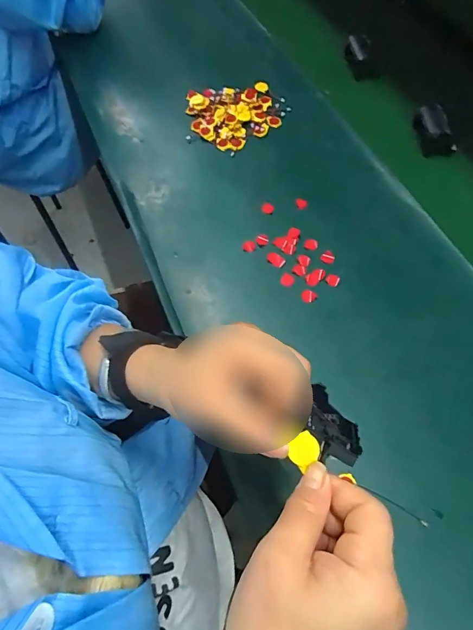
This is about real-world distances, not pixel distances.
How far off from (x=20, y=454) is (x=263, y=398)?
154mm

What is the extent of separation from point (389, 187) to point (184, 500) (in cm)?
46.2

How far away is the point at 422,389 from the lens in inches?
16.67

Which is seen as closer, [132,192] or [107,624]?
[107,624]

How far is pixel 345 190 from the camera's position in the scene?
0.546 metres

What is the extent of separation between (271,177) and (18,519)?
498 mm

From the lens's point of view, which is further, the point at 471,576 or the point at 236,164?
the point at 236,164

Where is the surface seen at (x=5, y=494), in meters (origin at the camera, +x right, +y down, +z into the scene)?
(-0.123, 0.095, 0.215)

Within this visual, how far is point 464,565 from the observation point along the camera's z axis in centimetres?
35.7

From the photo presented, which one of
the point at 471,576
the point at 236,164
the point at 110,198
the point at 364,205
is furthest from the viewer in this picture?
the point at 110,198

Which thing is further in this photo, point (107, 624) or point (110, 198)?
point (110, 198)

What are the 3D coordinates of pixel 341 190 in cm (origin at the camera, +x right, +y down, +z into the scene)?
(14.1, -16.7, 54.6)

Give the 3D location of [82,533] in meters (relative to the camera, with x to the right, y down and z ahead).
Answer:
(-0.097, 0.138, 0.256)

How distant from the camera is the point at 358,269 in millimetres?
494

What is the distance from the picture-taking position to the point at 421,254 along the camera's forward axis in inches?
19.15

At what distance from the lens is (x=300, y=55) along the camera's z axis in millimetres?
694

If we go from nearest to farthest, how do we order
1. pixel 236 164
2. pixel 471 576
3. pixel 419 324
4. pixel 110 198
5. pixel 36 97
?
pixel 471 576, pixel 419 324, pixel 236 164, pixel 36 97, pixel 110 198

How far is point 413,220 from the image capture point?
1.688ft

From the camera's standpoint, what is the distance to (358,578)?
0.188 metres

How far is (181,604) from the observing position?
0.374 meters

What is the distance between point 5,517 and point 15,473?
0.076 feet

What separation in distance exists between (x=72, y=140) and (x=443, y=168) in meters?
0.820

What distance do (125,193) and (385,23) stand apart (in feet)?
3.151
